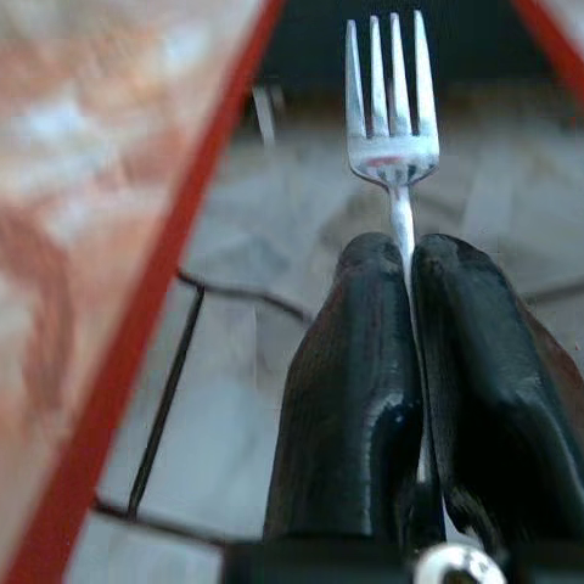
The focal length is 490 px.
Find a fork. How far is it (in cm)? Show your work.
Pixel: (388, 155)
Edges: (349, 163), (438, 154)
Size in the image = sqrt((438 - 349)**2 + (163 - 154)**2) = 89 px
Physical size ~ 2.2 cm
Depth = focal length * physical size / size in the image = 490 * 2.2 / 89 = 12.1 cm
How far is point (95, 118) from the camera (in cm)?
22.5
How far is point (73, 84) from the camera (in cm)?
25.0
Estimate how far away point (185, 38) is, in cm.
28.3
